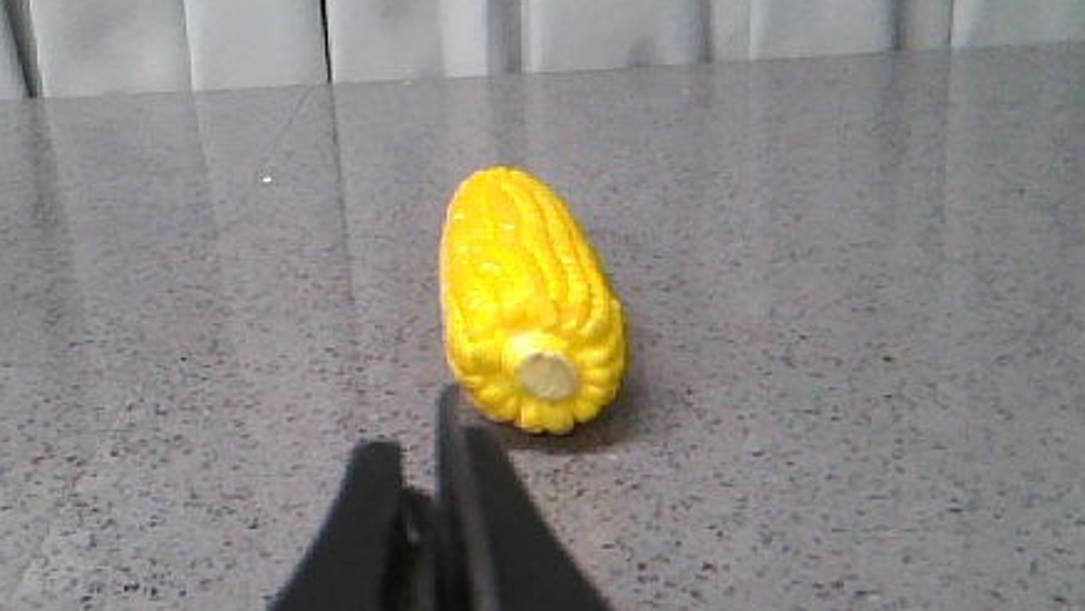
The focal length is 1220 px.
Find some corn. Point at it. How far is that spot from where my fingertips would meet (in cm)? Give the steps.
Where the fingertips would meet: at (438, 530), depth ≈ 11.7 cm
Corn: at (532, 316), depth ≈ 33.0 cm
Forward = object depth - fingertip depth = 33.0 - 11.7 = 21.3 cm
Right of the fingertips ≈ 3.1 cm
Down from the fingertips ≈ 0.1 cm
Distance = √(forward² + right² + down²) = √(21.3² + 3.1² + 0.1²) = 21.5 cm
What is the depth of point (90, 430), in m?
0.37
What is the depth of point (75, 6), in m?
0.78
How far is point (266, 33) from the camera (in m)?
0.78
